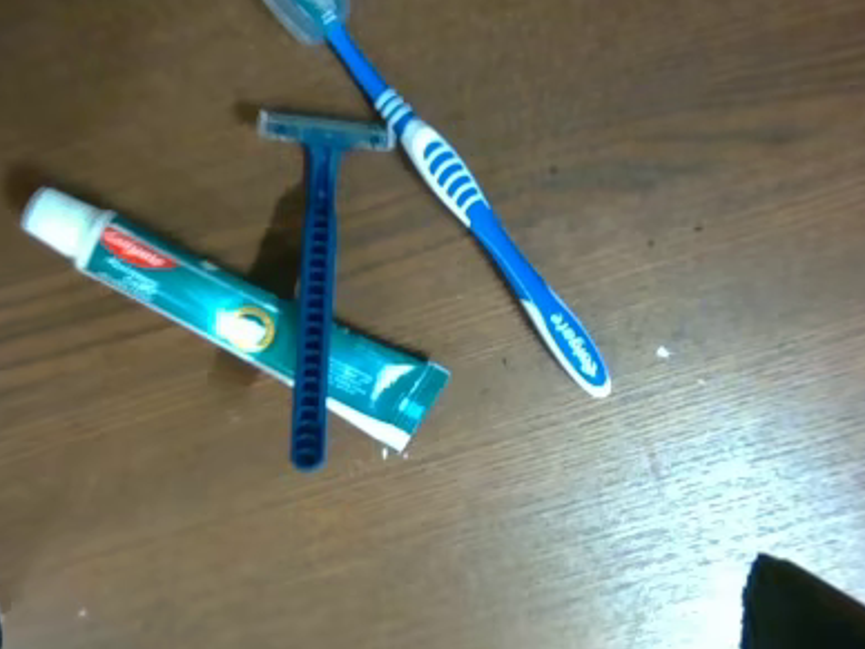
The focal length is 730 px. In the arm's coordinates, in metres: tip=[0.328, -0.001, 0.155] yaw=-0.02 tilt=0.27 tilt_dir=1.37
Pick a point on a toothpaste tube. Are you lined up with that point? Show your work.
Toothpaste tube: pixel (386, 384)
Going straight down, the gripper lands at: (324, 384)
Gap right in the picture ~ 0.022 m
Gap up in the picture ~ -0.005 m
Picture right, in the arm's axes = (cos(yaw), sin(yaw)) = (cos(-0.02), sin(-0.02)) = (1.000, -0.020)
Picture up, in the arm's axes = (-sin(yaw), cos(yaw)) = (0.020, 1.000)
Move = gap right * picture right + gap up * picture up = 0.022 * (1.000, -0.020) + (-0.005) * (0.020, 1.000) = (0.022, -0.005) m
Target = tip + move = (0.328, -0.001) + (0.022, -0.005) = (0.350, -0.006) m
Length of the move = sqrt(0.022**2 + (-0.005)**2) = 0.023 m
Lined up (within 0.02 m)? 0.023 >= 0.02, so no
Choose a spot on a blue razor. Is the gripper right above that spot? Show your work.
Blue razor: pixel (328, 139)
Going straight down, the gripper lands at: (324, 384)
Gap right in the picture ~ 0.002 m
Gap up in the picture ~ 0.077 m
Picture right, in the arm's axes = (cos(yaw), sin(yaw)) = (cos(-0.02), sin(-0.02)) = (1.000, -0.020)
Picture up, in the arm's axes = (-sin(yaw), cos(yaw)) = (0.020, 1.000)
Move = gap right * picture right + gap up * picture up = 0.002 * (1.000, -0.020) + 0.077 * (0.020, 1.000) = (0.004, 0.077) m
Target = tip + move = (0.328, -0.001) + (0.004, 0.077) = (0.332, 0.076) m
Length of the move = sqrt(0.004**2 + 0.077**2) = 0.077 m
Lined up (within 0.02 m)? 0.077 >= 0.02, so no
